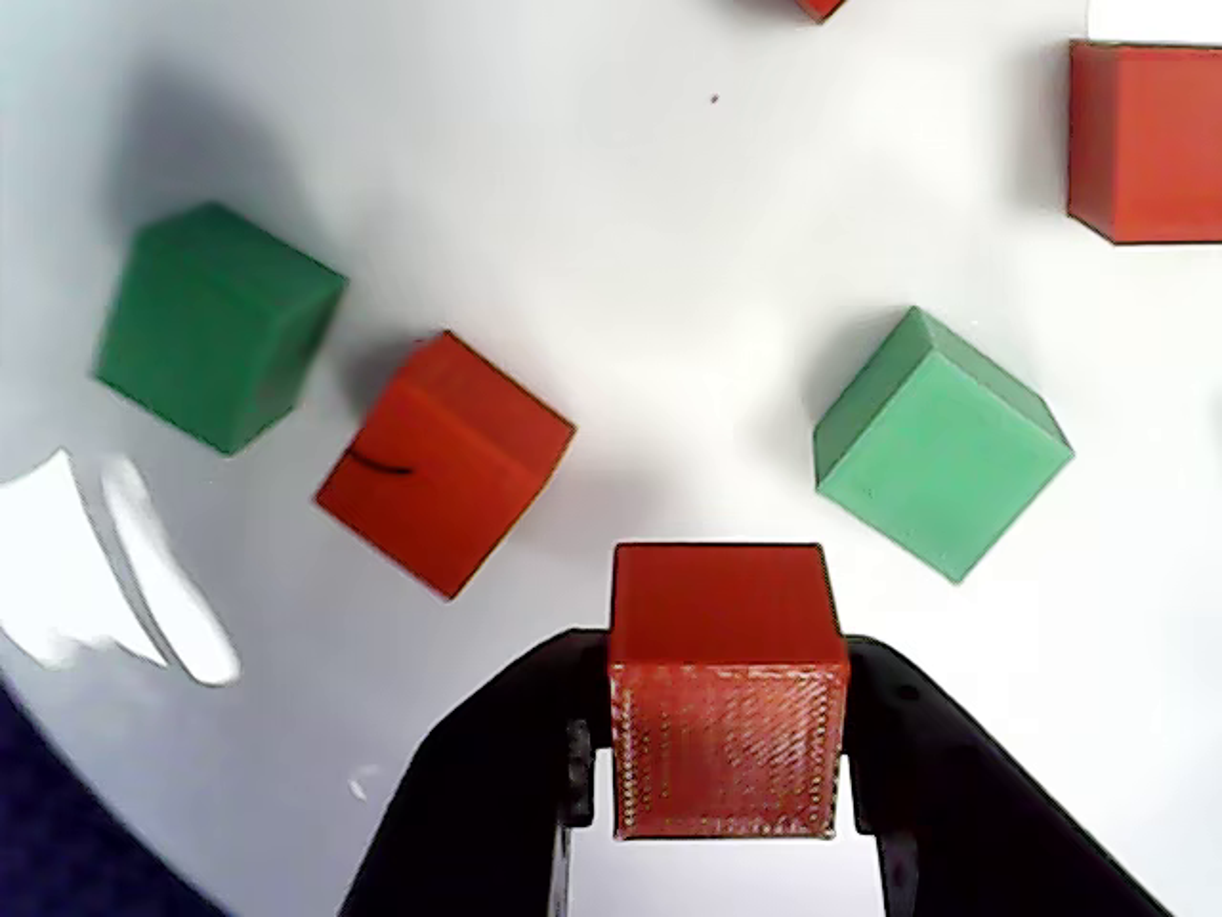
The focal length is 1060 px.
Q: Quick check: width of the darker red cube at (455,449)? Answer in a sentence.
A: The width of the darker red cube at (455,449) is 2.1cm.
